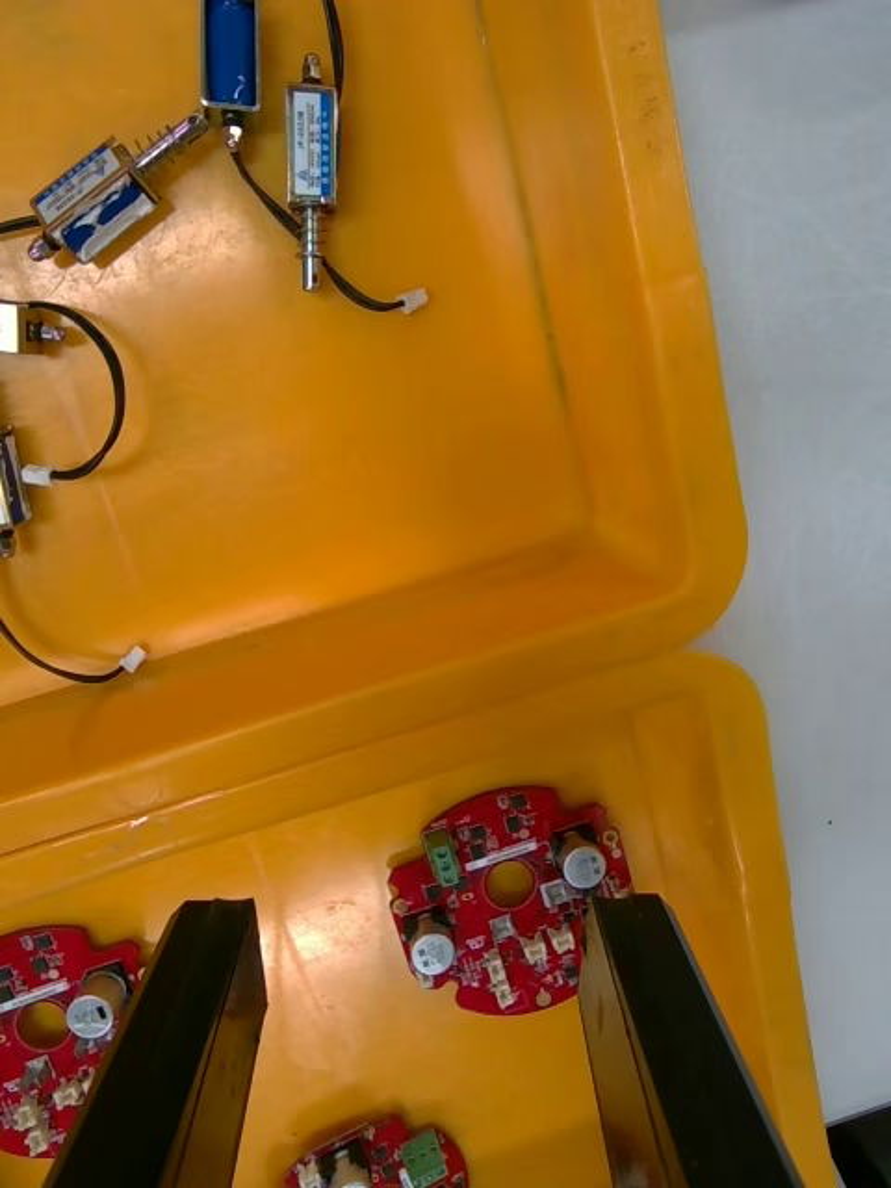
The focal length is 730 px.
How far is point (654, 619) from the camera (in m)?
0.194
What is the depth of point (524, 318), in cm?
23.3
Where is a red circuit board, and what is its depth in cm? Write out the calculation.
Location: (507, 899)
Edge pixels: (456, 983), (557, 795)
Size in pixels = sqrt((557 - 456)**2 + (983 - 795)**2) = 213 px
Physical size ~ 8.3 cm
Distance from the camera = focal length * physical size / size in pixels = 730 * 8.3 / 213 = 28.4 cm
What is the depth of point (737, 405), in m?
0.250
